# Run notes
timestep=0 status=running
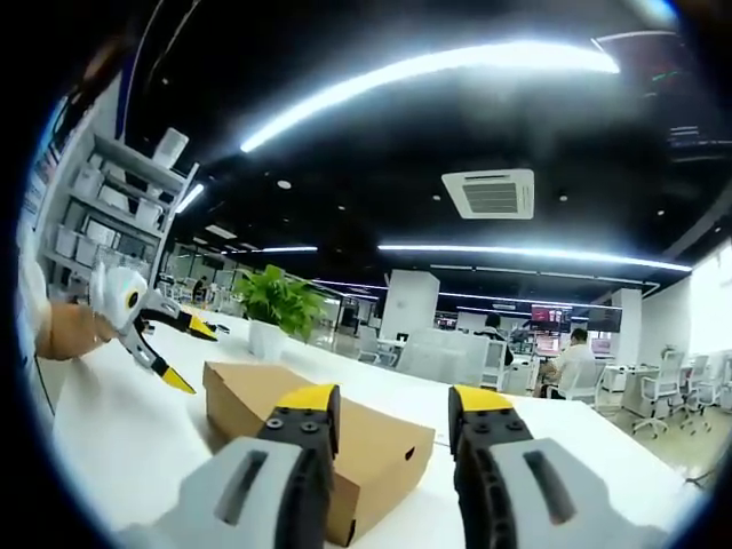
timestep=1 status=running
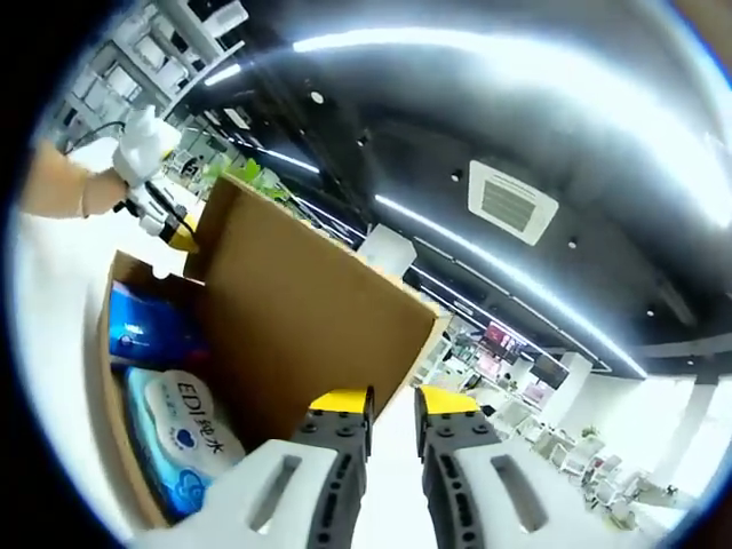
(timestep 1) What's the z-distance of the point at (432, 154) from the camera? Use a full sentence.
Seen from the camera, the point at (432, 154) lies at a depth of 8.2 feet.
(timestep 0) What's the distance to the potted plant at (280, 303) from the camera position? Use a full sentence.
The potted plant at (280, 303) lies at roughly 2.5 feet from the camera.
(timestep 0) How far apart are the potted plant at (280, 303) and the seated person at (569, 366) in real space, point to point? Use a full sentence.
Going straight from the potted plant at (280, 303) to the seated person at (569, 366) covers 8.3 feet.
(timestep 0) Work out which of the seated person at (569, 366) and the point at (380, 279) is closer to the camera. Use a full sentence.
Between the seated person at (569, 366) and the point at (380, 279), the one more in the foreground is the seated person at (569, 366).
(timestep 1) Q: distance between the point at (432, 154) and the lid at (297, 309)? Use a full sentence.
The point at (432, 154) and the lid at (297, 309) sit about 9.2 feet from each other.
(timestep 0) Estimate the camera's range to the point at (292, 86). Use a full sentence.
The distance between the lens and the point at (292, 86) is 5.1 feet.
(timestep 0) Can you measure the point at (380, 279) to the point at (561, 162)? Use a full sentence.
Taking depth into account, the point at (380, 279) and the point at (561, 162) are 14.3 feet apart.
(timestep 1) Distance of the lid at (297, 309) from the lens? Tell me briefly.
The lid at (297, 309) is at a depth of 0.6 feet.
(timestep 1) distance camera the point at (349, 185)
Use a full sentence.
Looking through the camera, the point at (349, 185) is about 15.0 feet away.
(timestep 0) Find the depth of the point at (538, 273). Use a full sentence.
The estimated depth of the point at (538, 273) from the camera is 13.9 feet.
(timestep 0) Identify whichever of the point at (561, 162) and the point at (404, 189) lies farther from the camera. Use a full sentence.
Checking the point at (561, 162) against the point at (404, 189), the farther from the camera turns out to be the point at (404, 189).
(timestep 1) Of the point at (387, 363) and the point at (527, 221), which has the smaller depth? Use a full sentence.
From the camera's viewpoint, the closer of the point at (387, 363) and the point at (527, 221) is the point at (387, 363).
